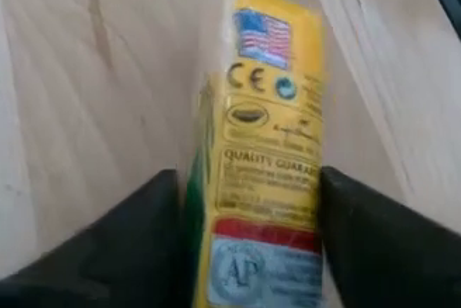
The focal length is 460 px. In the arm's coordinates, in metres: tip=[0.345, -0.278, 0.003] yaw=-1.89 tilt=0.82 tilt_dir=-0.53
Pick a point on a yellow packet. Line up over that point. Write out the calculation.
Yellow packet: pixel (262, 151)
Going straight down, the gripper lands at: (243, 184)
Offset right in the image ≈ -0.002 m
Offset up in the image ≈ 0.003 m
Image right, in the arm's axes = (cos(yaw), sin(yaw)) = (cos(-1.89), sin(-1.89)) = (-0.314, -0.949)
Image up, in the arm's axes = (-sin(yaw), cos(yaw)) = (0.949, -0.314)
Move = offset right * image right + offset up * image up = -0.002 * (-0.314, -0.949) + 0.003 * (0.949, -0.314) = (0.003, 0.001) m
Target = tip + move = (0.345, -0.278) + (0.003, 0.001) = (0.348, -0.277) m
Distance to move = sqrt(0.003^2 + 0.001^2) = 0.003 m
Lined up before the move (within 0.02 m)? 0.003 < 0.02, so yes
